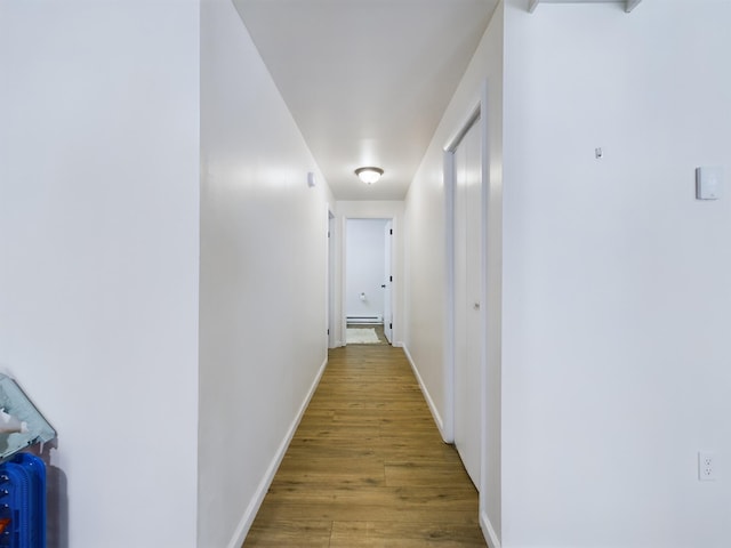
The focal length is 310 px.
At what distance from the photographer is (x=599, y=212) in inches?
49.7

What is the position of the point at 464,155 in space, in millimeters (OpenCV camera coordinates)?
(613, -734, 1947)

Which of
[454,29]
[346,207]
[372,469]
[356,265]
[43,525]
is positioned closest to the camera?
[43,525]

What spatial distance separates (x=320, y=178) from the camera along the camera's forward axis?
138 inches

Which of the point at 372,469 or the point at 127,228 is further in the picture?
the point at 372,469

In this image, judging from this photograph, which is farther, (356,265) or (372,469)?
(356,265)

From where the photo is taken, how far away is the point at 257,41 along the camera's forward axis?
152cm

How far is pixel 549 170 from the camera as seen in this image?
4.14 ft

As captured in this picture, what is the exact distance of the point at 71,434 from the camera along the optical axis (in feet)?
3.66

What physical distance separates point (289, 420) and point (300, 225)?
1.50m

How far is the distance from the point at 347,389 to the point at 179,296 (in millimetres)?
2434

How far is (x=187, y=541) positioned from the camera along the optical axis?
1071mm

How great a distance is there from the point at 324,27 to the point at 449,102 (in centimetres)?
97

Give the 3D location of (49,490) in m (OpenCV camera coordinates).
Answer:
(-1.12, 0.76, 1.11)

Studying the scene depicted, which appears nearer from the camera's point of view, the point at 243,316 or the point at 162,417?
the point at 162,417

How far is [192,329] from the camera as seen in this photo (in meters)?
1.09

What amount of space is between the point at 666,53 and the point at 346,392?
3.13m

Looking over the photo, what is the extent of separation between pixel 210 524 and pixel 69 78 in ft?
5.49

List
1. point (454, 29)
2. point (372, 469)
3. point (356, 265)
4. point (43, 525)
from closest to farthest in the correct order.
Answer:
1. point (43, 525)
2. point (454, 29)
3. point (372, 469)
4. point (356, 265)

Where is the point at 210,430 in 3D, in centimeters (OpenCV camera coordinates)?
(-57, 58, 116)

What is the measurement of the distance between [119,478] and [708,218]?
244cm

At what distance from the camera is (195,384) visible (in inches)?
43.0

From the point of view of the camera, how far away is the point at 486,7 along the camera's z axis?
51.6 inches
